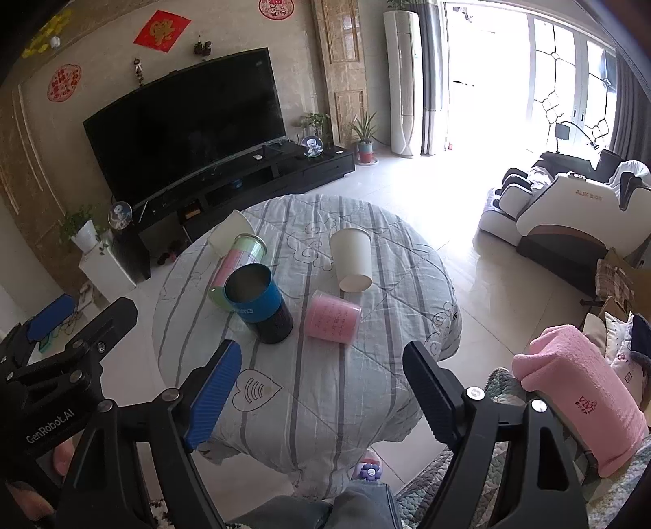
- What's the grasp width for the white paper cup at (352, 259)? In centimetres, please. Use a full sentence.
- Edge to edge, the white paper cup at (352, 259) spans 6.2 cm.
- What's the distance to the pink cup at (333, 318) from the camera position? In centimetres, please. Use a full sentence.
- From the lens, the pink cup at (333, 318) is about 32.0 cm away.
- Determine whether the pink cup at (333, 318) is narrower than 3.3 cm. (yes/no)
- no
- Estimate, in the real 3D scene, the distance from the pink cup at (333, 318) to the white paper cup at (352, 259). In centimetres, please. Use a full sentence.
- The distance separating the pink cup at (333, 318) and the white paper cup at (352, 259) is roughly 10.7 cm.
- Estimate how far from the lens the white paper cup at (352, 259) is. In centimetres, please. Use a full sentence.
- The photo places the white paper cup at (352, 259) at a depth of 38.2 cm.
